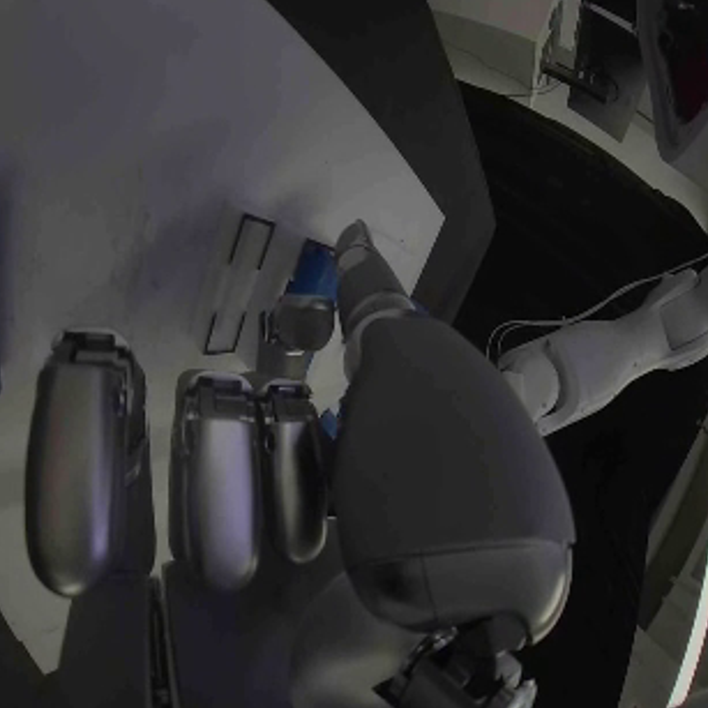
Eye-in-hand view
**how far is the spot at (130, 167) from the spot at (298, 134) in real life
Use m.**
~0.08 meters

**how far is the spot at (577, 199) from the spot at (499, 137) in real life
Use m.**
~0.42 meters

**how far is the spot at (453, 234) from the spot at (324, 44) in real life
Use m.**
~0.33 meters

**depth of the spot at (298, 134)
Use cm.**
~14 centimeters

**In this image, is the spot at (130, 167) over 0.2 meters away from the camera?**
No

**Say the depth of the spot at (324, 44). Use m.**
~0.12 meters

